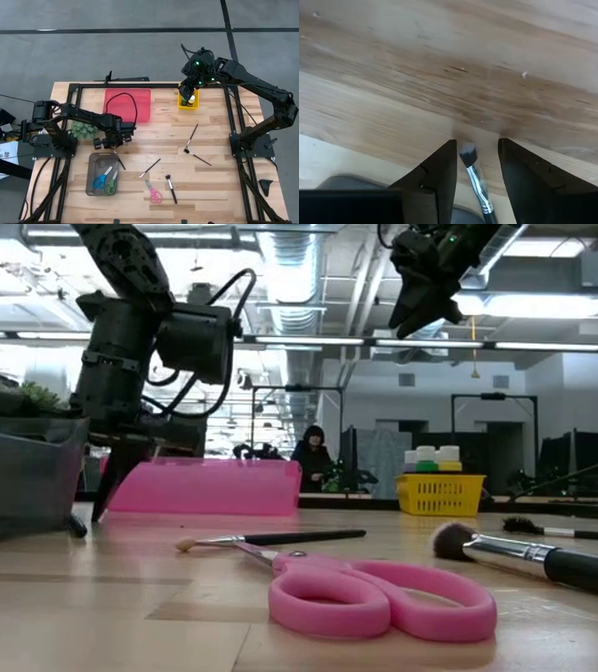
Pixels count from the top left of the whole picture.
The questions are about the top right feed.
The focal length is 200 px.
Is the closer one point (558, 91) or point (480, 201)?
point (558, 91)

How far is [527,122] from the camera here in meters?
0.095

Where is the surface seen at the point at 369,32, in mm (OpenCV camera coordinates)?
(-34, -34, 89)

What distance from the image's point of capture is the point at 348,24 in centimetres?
8.9

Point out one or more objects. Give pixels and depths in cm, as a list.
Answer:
- thin brush [473,174]: 11.3 cm

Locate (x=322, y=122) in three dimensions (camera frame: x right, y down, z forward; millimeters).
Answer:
(-73, 6, 121)

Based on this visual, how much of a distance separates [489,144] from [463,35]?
5.6 centimetres

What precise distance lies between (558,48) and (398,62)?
2.66 inches

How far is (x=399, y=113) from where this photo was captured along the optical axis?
107 millimetres

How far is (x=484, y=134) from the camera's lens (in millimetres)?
103

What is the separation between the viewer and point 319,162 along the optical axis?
0.141 metres

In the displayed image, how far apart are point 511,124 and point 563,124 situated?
0.95 inches

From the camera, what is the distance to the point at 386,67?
96mm

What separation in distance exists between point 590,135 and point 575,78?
0.103 feet

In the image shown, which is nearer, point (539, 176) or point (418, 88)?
point (539, 176)

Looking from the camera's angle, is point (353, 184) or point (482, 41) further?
point (353, 184)

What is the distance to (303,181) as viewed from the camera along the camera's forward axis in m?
0.156

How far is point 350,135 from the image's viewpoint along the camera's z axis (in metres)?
0.122
